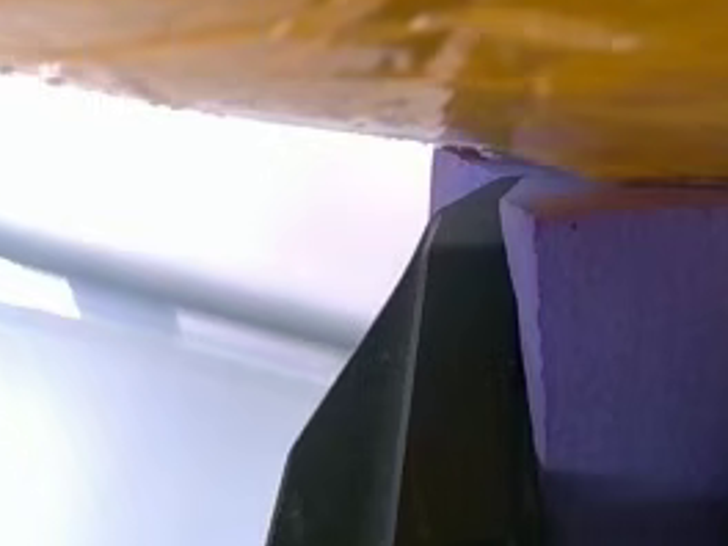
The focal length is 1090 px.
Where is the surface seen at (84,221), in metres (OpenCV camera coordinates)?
(-0.184, -0.036, 0.759)

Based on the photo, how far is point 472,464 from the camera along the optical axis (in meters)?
0.064

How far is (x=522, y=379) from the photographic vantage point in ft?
0.222

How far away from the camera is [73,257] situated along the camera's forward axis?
766mm

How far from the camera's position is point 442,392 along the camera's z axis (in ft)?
0.221

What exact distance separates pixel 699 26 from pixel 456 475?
29mm

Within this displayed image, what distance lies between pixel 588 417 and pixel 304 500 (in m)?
0.017

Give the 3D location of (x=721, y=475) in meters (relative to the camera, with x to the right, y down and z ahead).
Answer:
(0.023, 0.013, 0.069)

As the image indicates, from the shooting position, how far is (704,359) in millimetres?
65

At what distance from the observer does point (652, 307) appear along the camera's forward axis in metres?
0.063

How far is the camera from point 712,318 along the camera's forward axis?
0.063 m

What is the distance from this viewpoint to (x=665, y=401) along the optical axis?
0.066m

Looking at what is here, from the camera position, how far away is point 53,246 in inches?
30.18

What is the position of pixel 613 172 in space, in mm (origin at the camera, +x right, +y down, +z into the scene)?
(15, -6, 63)

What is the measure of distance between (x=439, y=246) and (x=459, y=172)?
0.051 ft
